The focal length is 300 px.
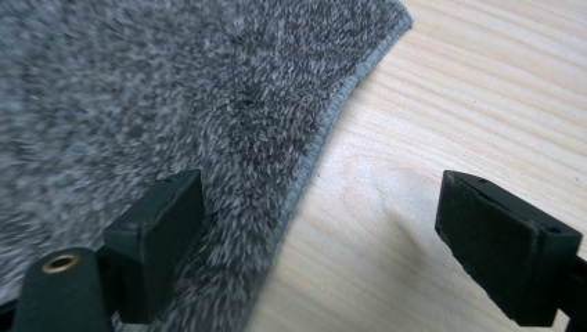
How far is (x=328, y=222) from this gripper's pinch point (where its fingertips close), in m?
0.015

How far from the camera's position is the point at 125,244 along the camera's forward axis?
0.061 m

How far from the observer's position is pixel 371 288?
105 millimetres

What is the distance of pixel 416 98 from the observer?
136 mm

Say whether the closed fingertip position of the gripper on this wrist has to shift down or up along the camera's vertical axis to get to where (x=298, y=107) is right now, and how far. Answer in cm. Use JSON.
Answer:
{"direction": "up", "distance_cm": 2.8}

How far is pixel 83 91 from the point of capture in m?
0.114

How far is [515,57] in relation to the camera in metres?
0.149

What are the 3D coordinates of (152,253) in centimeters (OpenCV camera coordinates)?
(-3.0, 1.9, 6.5)

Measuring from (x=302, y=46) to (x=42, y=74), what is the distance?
0.104 m

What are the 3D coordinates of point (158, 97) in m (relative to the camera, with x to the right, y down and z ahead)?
(-0.051, -0.026, 0.115)

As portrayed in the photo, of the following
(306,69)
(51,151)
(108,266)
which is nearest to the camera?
(108,266)

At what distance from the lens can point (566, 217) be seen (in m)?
0.118

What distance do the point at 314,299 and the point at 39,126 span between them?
113 millimetres

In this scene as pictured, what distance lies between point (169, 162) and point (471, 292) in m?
0.114

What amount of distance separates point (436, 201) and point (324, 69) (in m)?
0.069

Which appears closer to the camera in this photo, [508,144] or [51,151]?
[51,151]

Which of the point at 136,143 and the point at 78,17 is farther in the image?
the point at 78,17

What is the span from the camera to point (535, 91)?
0.463 feet

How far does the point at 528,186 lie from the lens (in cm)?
12.2

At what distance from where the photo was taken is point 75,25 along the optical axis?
131mm

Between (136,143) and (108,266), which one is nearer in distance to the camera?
(108,266)

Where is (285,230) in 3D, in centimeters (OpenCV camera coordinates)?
(-0.2, 2.2, 10.1)

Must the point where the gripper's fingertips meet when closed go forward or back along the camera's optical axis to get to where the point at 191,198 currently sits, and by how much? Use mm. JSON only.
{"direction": "back", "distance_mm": 30}

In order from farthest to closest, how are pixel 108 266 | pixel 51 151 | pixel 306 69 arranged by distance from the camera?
pixel 306 69, pixel 51 151, pixel 108 266

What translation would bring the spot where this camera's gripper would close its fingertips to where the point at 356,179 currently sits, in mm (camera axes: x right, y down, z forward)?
(16, -1, 7)

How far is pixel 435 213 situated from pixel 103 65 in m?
0.144
